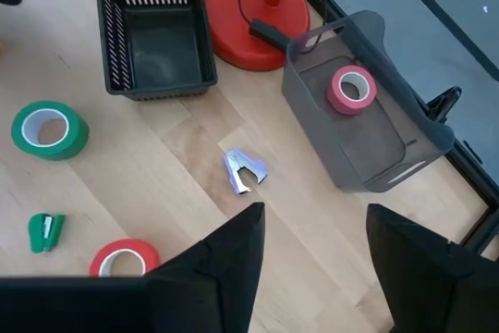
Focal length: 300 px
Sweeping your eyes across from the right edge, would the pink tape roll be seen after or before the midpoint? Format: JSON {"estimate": "before"}
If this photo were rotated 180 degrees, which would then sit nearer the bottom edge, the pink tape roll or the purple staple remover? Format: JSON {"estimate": "the pink tape roll"}
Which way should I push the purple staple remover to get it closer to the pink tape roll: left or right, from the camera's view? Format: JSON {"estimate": "right"}
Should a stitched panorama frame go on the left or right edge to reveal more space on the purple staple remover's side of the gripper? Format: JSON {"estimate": "left"}
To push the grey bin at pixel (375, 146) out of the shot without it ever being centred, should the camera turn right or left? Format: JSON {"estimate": "left"}
